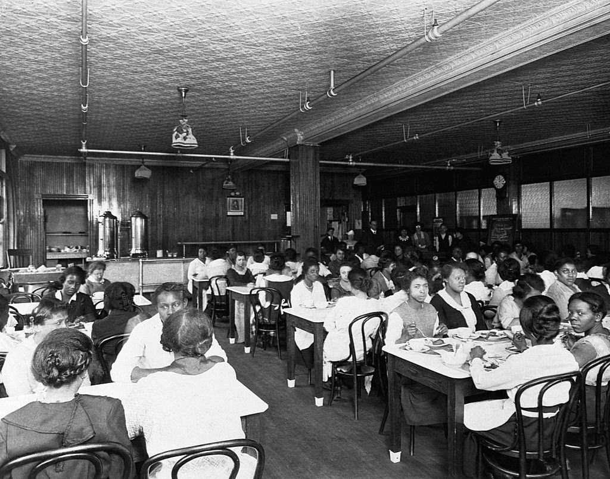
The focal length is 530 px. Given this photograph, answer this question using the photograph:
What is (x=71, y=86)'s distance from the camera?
6910mm

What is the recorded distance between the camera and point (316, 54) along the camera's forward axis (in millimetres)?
5680

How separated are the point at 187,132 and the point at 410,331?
13.5ft

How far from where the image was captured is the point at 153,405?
6.79ft

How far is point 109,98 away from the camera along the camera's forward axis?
24.7ft

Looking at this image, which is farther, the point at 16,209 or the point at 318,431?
the point at 16,209

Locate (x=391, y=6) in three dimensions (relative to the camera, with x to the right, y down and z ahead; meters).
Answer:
(0.74, -1.99, 4.50)

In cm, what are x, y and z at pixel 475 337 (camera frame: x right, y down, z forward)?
(123, 70, 379)

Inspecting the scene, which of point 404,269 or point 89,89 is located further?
point 89,89

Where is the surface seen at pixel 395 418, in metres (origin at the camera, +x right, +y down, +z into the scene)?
(0.61, 1.20, 3.53)

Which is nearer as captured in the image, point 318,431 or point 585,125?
point 318,431

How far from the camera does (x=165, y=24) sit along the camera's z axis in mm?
4930

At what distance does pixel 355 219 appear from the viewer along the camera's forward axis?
1739 cm

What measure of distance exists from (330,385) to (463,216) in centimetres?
1003

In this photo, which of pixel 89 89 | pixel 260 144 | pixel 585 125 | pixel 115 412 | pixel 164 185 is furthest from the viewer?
pixel 164 185

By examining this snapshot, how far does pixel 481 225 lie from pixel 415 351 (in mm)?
10796

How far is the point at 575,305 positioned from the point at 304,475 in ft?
6.69

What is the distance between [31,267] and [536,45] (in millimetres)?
8910

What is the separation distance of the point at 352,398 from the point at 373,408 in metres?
0.30

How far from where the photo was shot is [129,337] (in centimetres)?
311

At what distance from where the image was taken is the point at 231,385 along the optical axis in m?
2.24

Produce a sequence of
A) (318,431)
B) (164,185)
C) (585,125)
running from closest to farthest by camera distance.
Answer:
(318,431) < (585,125) < (164,185)

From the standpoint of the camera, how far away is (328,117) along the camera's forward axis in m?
8.67
